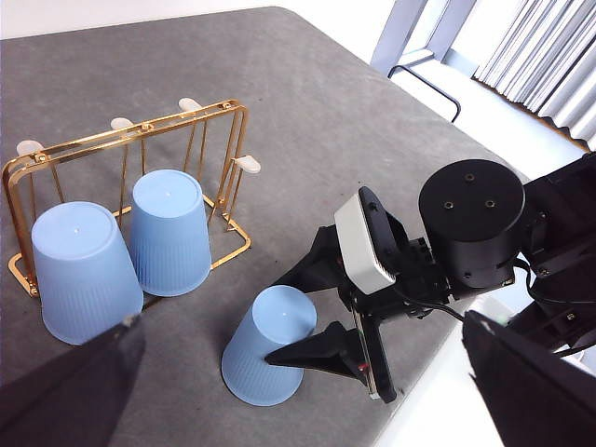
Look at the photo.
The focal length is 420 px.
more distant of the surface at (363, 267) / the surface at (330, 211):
the surface at (330, 211)
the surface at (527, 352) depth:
3.7 inches
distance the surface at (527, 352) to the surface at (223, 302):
16.4 inches
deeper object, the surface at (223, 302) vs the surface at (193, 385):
the surface at (223, 302)
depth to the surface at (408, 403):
18.6 inches
